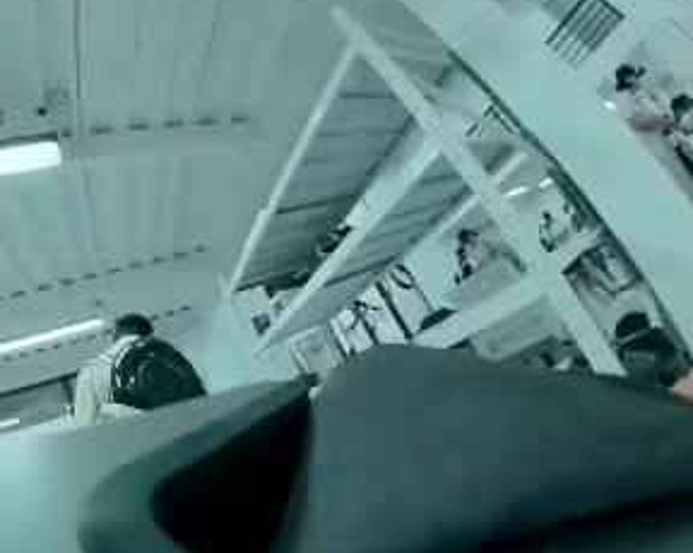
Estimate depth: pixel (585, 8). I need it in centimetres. 435.2 centimetres
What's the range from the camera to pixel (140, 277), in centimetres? 353.8 centimetres
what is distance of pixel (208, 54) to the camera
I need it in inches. 68.6 inches
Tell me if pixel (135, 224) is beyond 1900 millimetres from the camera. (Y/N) Y
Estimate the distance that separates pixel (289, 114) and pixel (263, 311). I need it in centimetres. 412.6 centimetres
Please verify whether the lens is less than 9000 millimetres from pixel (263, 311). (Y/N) Y
